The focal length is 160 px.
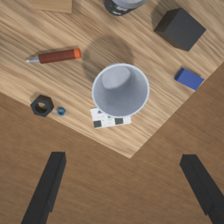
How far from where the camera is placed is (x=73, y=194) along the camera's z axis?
1471 millimetres

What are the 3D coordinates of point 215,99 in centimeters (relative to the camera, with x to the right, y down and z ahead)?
(68.0, -8.4, 109.9)

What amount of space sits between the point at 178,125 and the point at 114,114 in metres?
1.020

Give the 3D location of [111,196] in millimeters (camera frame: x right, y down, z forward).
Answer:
(-8, 780, 1508)

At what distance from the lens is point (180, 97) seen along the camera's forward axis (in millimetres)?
355

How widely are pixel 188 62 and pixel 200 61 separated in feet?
0.076

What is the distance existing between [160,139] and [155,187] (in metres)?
0.531

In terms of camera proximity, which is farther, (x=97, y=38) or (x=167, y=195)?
(x=167, y=195)

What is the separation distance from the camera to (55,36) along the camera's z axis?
28.5cm

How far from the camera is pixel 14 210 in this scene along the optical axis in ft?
5.056

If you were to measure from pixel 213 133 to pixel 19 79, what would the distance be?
1323mm

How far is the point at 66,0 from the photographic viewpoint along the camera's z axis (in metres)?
0.252

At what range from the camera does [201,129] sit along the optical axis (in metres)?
1.206

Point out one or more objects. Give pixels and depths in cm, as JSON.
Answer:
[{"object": "marker", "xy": [56, 56], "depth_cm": 28.5}, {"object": "block", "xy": [179, 29], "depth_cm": 24.1}, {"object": "nut", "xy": [59, 112], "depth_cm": 35.2}, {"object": "card", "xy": [106, 120], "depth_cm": 37.0}, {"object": "cup", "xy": [120, 90], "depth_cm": 33.6}]

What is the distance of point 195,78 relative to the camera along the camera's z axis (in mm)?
322

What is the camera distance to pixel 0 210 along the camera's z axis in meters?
1.528
